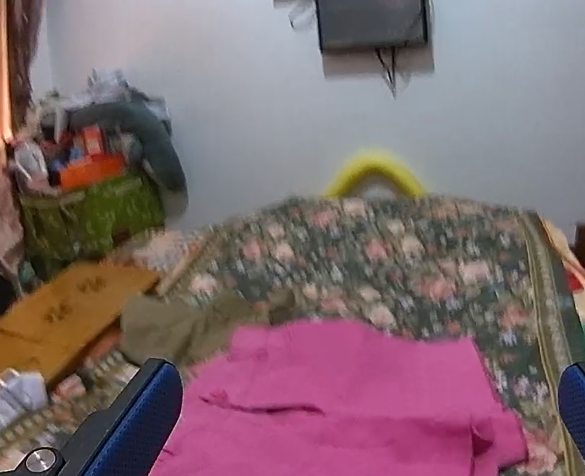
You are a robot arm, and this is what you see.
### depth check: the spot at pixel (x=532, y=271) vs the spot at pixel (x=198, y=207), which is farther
the spot at pixel (x=198, y=207)

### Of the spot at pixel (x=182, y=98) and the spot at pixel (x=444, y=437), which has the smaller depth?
the spot at pixel (x=444, y=437)

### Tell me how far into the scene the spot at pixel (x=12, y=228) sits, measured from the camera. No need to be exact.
around 71 in

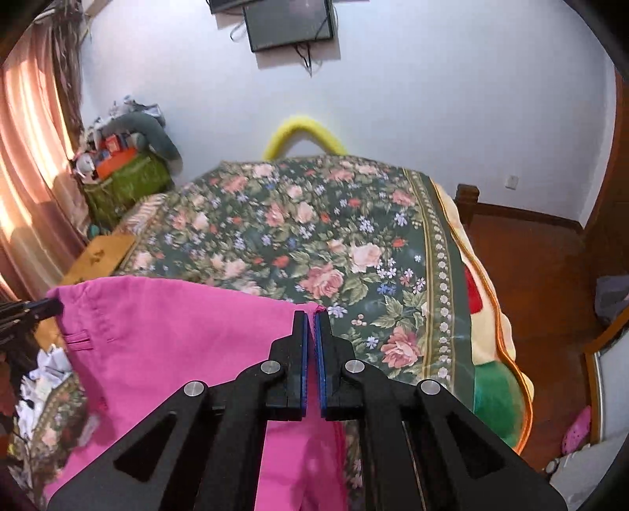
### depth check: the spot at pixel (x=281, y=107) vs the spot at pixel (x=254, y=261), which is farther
the spot at pixel (x=281, y=107)

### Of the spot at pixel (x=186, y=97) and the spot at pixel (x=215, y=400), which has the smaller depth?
the spot at pixel (x=215, y=400)

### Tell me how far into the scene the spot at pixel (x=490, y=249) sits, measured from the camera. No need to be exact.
around 42 in

